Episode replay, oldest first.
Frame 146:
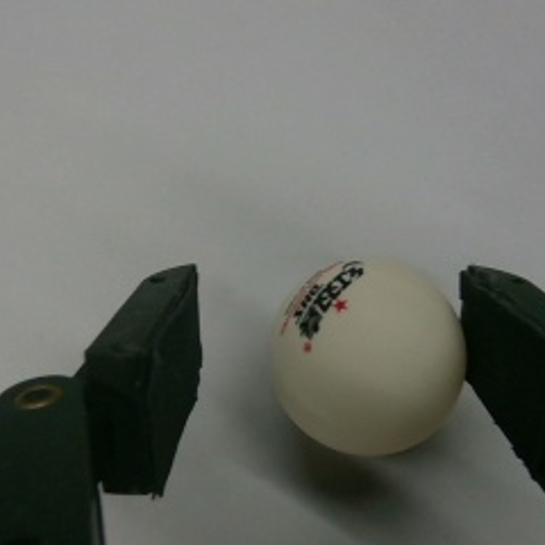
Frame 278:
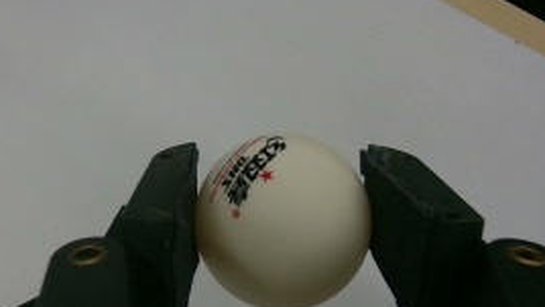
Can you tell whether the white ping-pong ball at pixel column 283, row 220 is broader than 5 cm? no
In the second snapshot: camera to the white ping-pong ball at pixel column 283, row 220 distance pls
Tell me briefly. About 8.4 cm.
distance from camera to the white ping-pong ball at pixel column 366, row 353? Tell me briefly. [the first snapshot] I'd estimate 8.7 cm.
